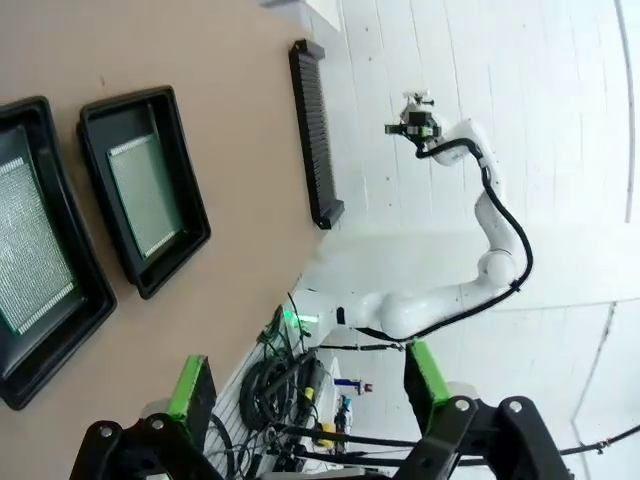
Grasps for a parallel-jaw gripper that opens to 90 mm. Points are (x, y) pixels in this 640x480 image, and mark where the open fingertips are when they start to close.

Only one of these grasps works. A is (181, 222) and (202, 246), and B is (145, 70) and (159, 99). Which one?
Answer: A

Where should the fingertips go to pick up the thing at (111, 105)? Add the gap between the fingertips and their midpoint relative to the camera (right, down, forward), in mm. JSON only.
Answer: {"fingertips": [[127, 82], [135, 118]], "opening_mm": 40, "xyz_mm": [-192, -148, 317]}

